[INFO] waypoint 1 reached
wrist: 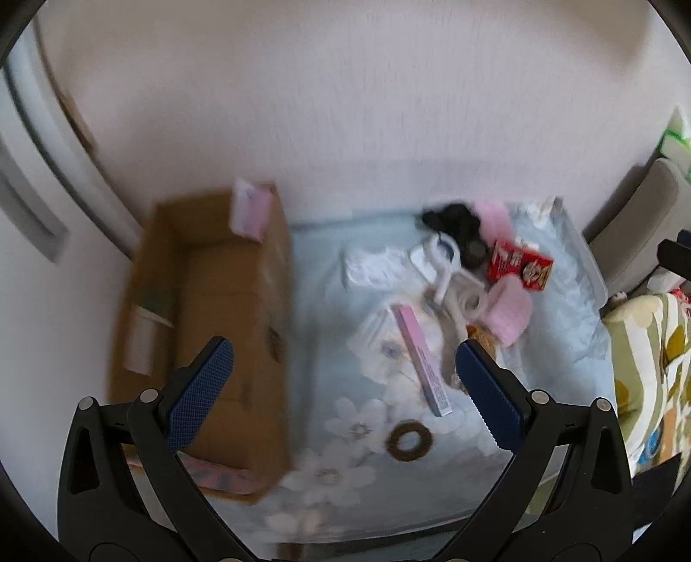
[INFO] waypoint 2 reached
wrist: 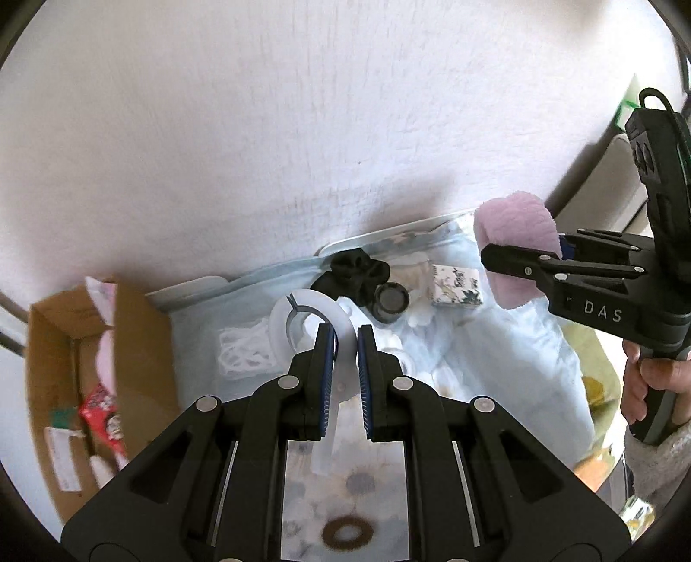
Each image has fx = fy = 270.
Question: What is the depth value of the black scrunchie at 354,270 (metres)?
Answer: Looking through the camera, the black scrunchie at 354,270 is about 0.266 m away.

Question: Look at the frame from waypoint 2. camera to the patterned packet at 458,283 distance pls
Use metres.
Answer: From the lens, the patterned packet at 458,283 is about 0.286 m away.

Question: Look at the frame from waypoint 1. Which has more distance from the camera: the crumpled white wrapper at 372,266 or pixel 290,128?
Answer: Of pixel 290,128 and the crumpled white wrapper at 372,266, the more distant from the viewpoint is the crumpled white wrapper at 372,266.

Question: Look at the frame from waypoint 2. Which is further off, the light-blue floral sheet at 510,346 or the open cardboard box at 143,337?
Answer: Out of the light-blue floral sheet at 510,346 and the open cardboard box at 143,337, the one further from the camera is the light-blue floral sheet.

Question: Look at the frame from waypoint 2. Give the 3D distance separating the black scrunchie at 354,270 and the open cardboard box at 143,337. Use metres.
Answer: The distance from the black scrunchie at 354,270 to the open cardboard box at 143,337 is 0.221 m.

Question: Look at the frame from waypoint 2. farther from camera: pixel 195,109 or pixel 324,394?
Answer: Seen from the camera, of pixel 195,109 and pixel 324,394 the further one is pixel 195,109.

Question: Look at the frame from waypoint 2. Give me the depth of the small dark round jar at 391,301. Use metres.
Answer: The distance between the camera and the small dark round jar at 391,301 comes out to 0.258 m.

